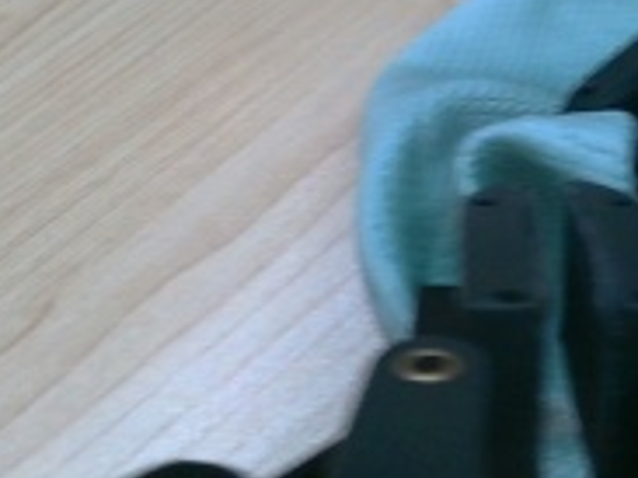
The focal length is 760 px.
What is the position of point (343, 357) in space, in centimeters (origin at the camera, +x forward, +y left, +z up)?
(16.7, -0.6, -2.6)

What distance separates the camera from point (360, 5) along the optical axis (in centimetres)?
21.8

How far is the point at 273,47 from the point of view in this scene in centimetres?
21.6

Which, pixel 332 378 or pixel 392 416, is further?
pixel 332 378

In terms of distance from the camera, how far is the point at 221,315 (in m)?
0.178

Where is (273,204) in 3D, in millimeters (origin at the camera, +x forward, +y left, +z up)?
(190, 10, 9)

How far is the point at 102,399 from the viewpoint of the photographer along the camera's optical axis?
174mm

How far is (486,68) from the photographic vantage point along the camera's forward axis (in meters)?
0.183

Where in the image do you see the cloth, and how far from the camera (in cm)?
(500,47), 18.5 cm

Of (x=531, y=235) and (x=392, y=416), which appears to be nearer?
(x=392, y=416)

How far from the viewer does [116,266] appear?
0.623 feet

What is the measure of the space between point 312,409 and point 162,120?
91 mm

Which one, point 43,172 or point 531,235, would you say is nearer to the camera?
point 531,235

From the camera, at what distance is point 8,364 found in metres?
0.183

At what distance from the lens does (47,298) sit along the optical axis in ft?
0.621

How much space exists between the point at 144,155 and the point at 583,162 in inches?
5.22

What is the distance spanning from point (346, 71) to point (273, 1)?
0.037m
